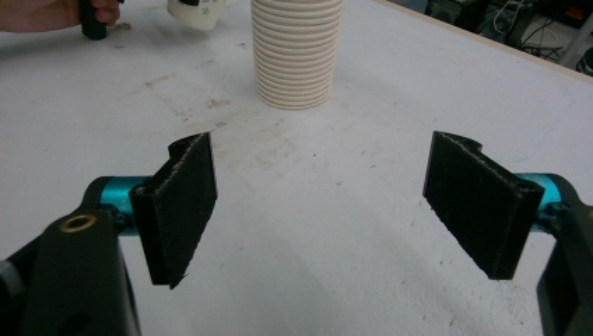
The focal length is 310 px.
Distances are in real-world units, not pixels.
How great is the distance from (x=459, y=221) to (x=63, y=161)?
253 millimetres

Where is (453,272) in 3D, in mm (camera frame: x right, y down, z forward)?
(90, 60, 173)

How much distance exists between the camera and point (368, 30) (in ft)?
1.295

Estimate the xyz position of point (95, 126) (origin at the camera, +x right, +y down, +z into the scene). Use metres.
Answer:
(-0.163, -0.033, 0.246)

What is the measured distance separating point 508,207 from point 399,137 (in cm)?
18.4

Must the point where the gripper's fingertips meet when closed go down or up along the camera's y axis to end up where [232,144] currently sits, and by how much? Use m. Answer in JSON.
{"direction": "up", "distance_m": 0.024}

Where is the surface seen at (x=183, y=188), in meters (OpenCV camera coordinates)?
(-0.031, 0.006, 0.084)

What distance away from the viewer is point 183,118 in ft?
0.844

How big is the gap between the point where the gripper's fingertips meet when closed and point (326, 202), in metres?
0.093

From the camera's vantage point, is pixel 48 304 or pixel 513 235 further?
pixel 513 235

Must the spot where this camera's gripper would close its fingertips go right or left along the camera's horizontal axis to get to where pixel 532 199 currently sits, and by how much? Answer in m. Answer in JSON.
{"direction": "right", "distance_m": 0.046}

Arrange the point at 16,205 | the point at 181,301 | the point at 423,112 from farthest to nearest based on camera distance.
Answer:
the point at 423,112 > the point at 16,205 > the point at 181,301

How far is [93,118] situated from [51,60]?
12.4 cm

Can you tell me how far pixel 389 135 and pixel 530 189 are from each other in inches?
7.34

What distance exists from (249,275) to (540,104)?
0.315 meters

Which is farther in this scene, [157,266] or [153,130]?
[153,130]

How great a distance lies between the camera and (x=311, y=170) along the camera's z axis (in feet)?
0.730

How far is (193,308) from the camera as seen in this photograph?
0.505 feet

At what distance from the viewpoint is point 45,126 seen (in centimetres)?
24.3

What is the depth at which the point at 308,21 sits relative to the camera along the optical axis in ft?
0.722

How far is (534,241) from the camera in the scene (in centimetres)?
18.9

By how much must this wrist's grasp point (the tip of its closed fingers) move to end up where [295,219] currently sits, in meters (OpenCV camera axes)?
(-0.009, 0.026, 0.081)

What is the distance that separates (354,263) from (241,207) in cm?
7.8

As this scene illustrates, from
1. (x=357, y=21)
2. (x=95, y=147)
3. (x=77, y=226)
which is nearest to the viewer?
(x=77, y=226)

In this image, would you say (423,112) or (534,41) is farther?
(534,41)

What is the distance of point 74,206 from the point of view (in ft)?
0.635

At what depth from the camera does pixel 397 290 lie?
0.165 m
